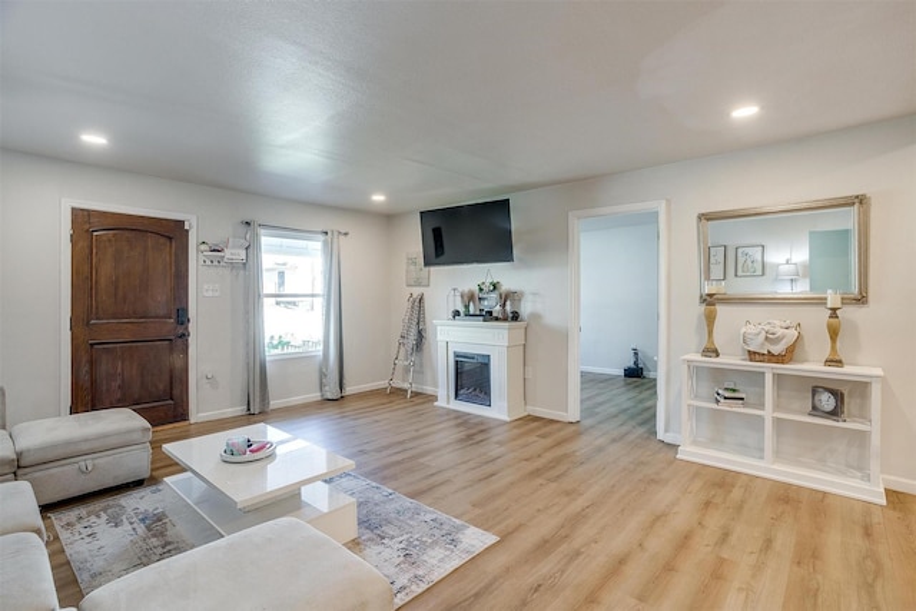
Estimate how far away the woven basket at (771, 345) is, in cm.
320.1
